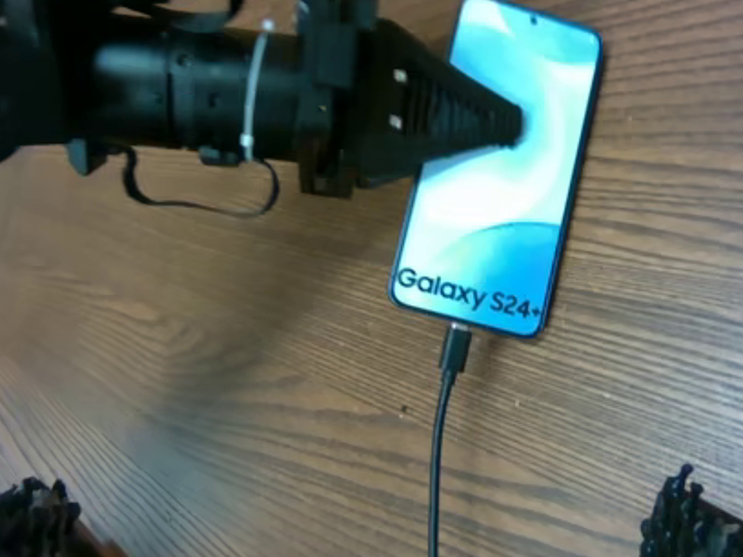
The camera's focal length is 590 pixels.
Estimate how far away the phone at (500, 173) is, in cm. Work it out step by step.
Real size: about 15.7 cm
Opposite edges: (462, 320), (542, 14)
Size in the image = sqrt((542 - 462)^2 + (320 - 14)^2) = 316 px
Distance = focal length * real size / size in the image = 590 * 15.7 / 316 = 29.3 cm
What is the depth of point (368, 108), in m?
0.255
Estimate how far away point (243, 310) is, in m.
0.440
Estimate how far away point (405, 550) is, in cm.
30.8
